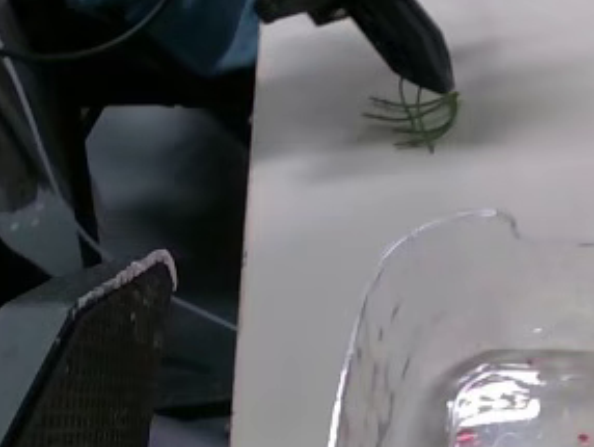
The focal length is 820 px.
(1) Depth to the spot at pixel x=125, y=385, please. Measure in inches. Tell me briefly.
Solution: About 3.4 in.
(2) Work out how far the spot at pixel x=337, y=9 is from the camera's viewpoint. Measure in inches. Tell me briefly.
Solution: Close to 17.2 in.
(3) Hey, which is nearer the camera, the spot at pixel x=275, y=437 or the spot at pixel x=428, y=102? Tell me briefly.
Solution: The closer one is the spot at pixel x=275, y=437.
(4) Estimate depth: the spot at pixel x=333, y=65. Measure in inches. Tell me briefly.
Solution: Looks like 19.1 in.
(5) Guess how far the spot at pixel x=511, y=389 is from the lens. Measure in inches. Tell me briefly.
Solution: It's roughly 12.7 in from the lens.
